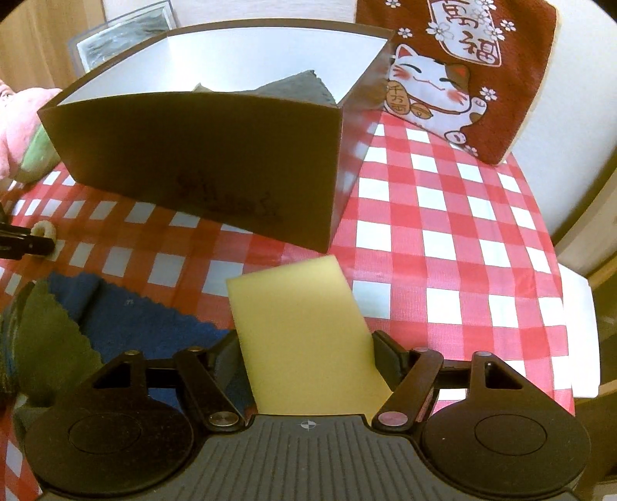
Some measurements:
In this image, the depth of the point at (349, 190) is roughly 22.7 centimetres.
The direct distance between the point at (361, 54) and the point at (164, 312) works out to 34.1 centimetres.
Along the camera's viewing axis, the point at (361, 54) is 27.0 centimetres out.
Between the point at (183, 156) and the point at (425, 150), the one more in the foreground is the point at (183, 156).
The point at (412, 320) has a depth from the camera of 18.8 centimetres.
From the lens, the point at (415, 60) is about 25.1 centimetres away.
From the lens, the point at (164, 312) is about 19.0 centimetres away.
